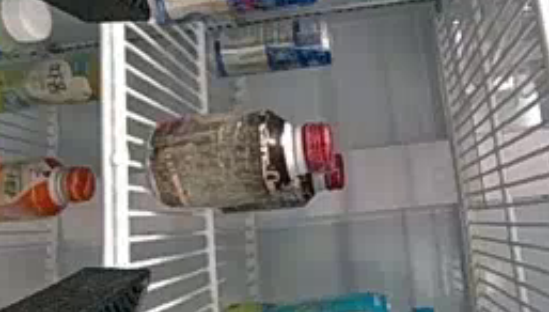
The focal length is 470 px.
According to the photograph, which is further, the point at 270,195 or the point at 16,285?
the point at 16,285

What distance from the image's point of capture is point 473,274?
1.813 feet

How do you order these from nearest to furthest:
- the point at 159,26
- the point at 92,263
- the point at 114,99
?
1. the point at 114,99
2. the point at 159,26
3. the point at 92,263

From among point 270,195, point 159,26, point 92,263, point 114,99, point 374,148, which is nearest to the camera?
point 114,99

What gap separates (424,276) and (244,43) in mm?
364

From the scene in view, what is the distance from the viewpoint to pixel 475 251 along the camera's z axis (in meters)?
0.552

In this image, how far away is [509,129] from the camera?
1.833 feet

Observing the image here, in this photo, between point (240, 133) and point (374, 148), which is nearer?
point (240, 133)

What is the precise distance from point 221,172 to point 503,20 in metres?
0.261

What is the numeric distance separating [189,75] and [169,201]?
0.576ft

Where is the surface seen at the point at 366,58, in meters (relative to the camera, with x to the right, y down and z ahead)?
(0.128, -0.135, 0.631)

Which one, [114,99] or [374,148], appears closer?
[114,99]

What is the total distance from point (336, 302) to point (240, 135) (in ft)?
0.717

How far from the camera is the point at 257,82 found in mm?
654

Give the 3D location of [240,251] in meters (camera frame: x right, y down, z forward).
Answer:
(-0.041, 0.119, 0.594)

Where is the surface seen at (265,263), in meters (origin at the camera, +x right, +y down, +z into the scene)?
(-0.010, 0.143, 0.626)

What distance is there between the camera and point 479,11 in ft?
1.393

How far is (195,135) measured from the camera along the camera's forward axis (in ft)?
1.076

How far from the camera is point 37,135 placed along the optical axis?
66.5 centimetres

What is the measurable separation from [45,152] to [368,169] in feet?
1.468

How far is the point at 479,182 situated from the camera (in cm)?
51.2

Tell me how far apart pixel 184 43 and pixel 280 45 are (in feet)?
0.319

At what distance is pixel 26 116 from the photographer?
64.2cm
